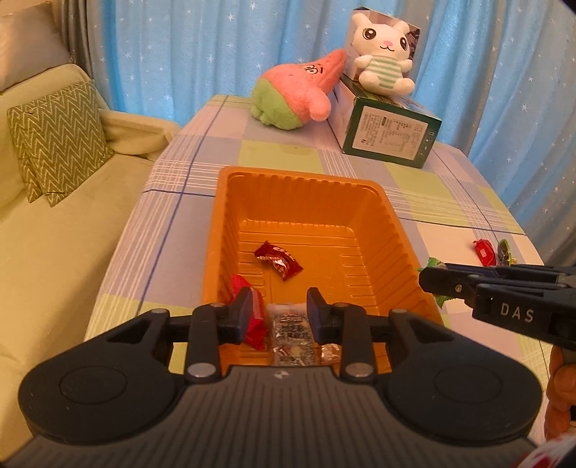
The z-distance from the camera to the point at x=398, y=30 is 401 millimetres.
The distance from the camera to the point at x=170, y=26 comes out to 746 millimetres.
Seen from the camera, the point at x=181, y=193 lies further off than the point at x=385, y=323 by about 277 millimetres.
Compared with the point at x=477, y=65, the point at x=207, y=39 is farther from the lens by 213 millimetres.
